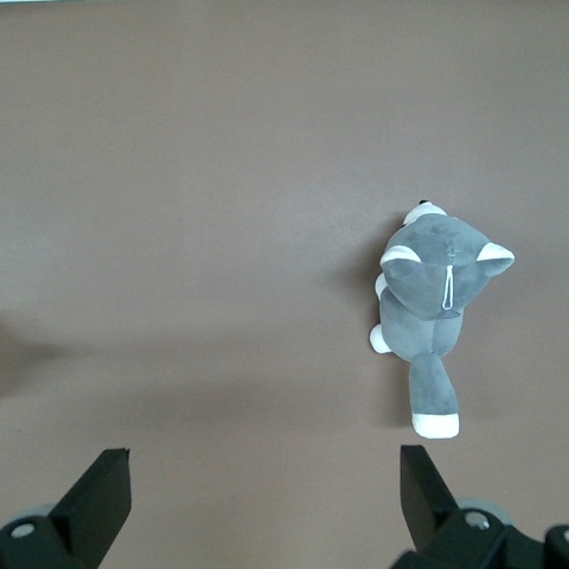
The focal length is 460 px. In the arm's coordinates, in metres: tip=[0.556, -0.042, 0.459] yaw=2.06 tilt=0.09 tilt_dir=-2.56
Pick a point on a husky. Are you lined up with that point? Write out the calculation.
Husky: pixel (428, 311)
Where the gripper would land: (287, 321)
Gap right in the image ≈ 0.156 m
Gap up in the image ≈ 0.021 m
Image right, in the arm's axes = (cos(yaw), sin(yaw)) = (cos(2.06), sin(2.06)) = (-0.470, 0.883)
Image up, in the arm's axes = (-sin(yaw), cos(yaw)) = (-0.883, -0.470)
Move = gap right · image right + gap up · image up = 0.156 · (-0.470, 0.883) + 0.021 · (-0.883, -0.470) = (-0.092, 0.128) m
New position = tip + move = (0.556, -0.042) + (-0.092, 0.128) = (0.464, 0.086) m
Length of the move = √((-0.092)² + 0.128²) = 0.158 m
Lined up (within 0.02 m)? 0.158 ≥ 0.02, so no
